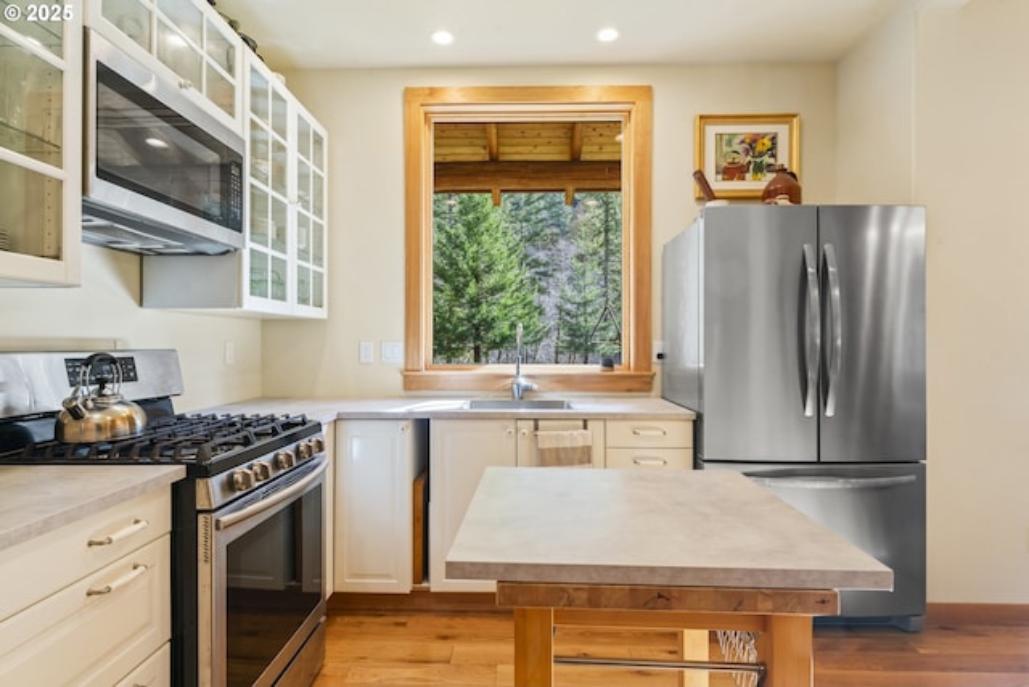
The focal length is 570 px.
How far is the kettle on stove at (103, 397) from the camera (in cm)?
164.5
